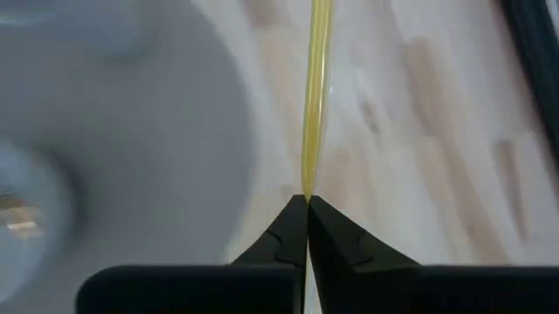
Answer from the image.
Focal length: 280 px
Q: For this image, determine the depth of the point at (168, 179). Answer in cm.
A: The point at (168, 179) sits about 27.1 cm away.
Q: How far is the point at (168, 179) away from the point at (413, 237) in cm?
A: approx 23.7 cm
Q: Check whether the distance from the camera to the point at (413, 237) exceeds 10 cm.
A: yes
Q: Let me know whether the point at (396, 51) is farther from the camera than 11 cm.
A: yes
